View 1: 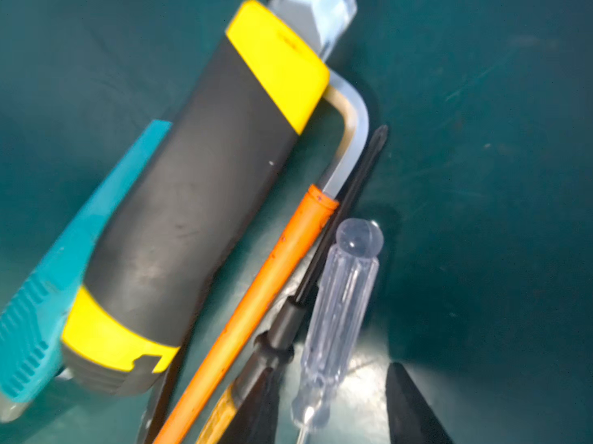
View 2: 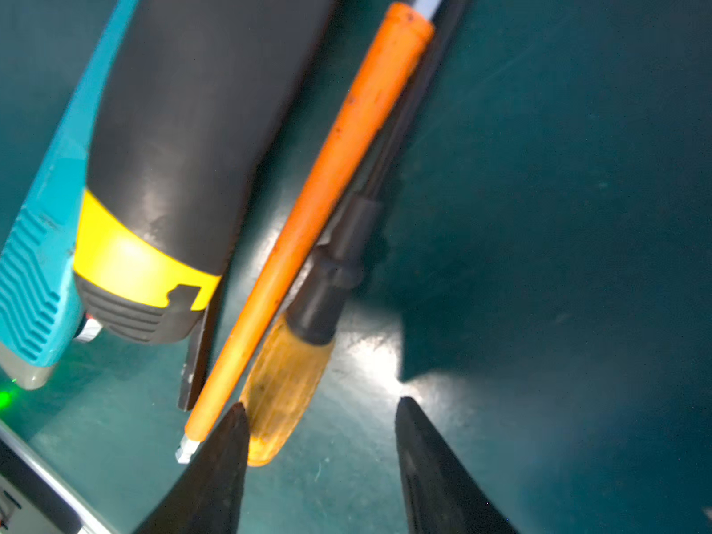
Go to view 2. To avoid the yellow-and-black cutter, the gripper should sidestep right.
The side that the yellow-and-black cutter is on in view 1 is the left.
